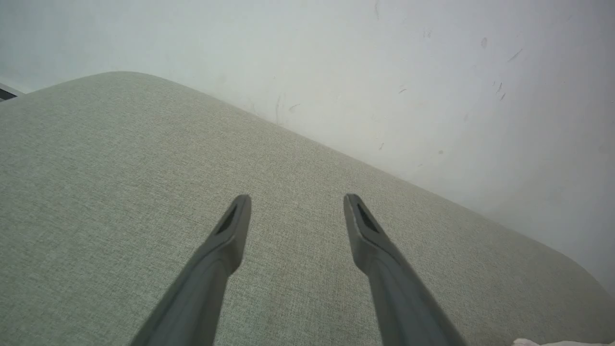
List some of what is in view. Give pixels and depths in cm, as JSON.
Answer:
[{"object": "wall", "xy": [384, 72], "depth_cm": 46.6}]

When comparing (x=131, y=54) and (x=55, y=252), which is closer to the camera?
(x=55, y=252)

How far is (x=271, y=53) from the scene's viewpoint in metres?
0.488

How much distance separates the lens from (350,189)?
1.071 ft

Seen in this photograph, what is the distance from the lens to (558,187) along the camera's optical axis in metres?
0.520

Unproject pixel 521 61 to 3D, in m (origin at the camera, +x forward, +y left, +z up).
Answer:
(0.410, -0.389, 0.189)

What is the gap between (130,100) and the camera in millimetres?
336

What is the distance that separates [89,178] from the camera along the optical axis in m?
0.212

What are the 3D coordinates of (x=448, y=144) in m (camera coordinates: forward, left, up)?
(0.518, -0.314, 0.048)

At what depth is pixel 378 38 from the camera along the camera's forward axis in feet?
1.432

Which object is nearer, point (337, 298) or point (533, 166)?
point (337, 298)

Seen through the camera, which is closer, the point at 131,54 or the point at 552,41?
the point at 552,41

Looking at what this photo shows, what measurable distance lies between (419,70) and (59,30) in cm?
84.1

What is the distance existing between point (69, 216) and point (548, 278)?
0.546m

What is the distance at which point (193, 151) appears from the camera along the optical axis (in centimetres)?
28.3

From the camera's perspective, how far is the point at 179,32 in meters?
0.501

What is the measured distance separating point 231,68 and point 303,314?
501 mm

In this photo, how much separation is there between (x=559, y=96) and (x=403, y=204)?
403 mm
